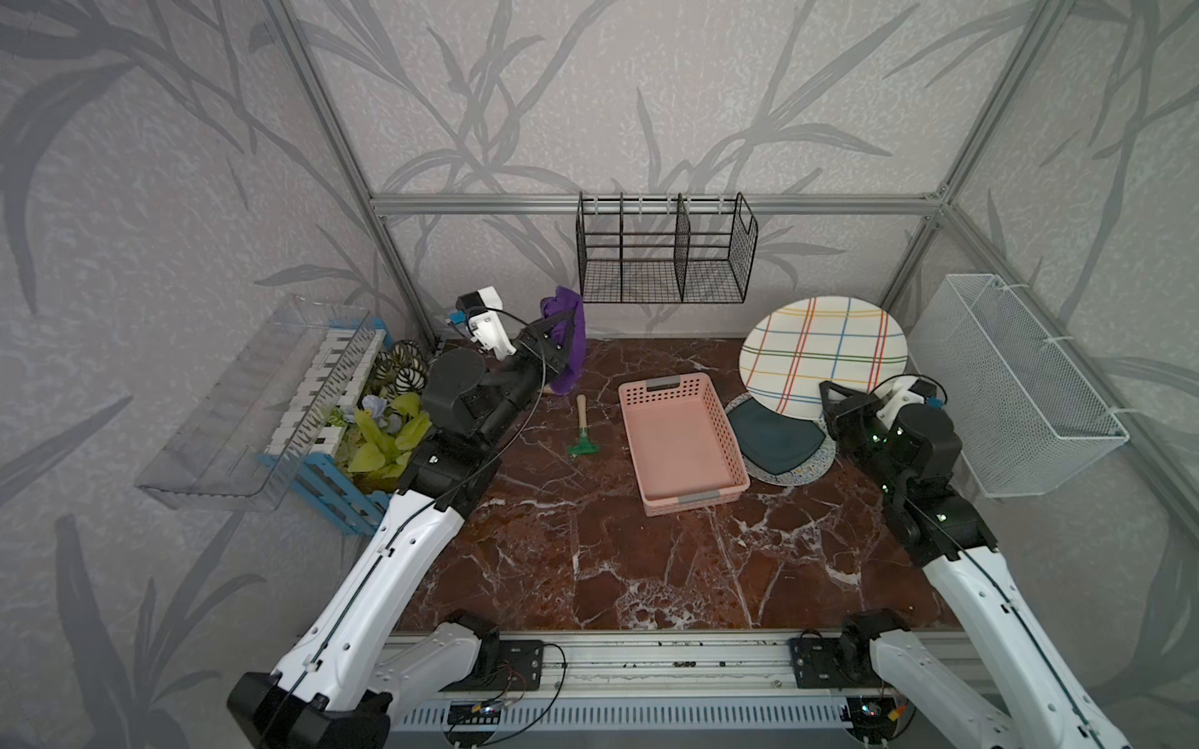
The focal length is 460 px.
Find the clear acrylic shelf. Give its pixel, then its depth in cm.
(259, 413), 70.9 cm
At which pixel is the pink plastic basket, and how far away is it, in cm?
(682, 437), 102.2 cm
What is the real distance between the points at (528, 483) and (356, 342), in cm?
42.1
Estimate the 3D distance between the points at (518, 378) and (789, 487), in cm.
66.3
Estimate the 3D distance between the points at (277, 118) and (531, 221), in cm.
44.9
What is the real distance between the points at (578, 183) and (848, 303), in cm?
57.7
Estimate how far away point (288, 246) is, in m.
0.765
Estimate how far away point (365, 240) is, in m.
0.980
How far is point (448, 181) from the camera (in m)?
0.942
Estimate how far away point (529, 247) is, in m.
1.063
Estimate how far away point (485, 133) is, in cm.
87.4
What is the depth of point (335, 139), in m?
0.840
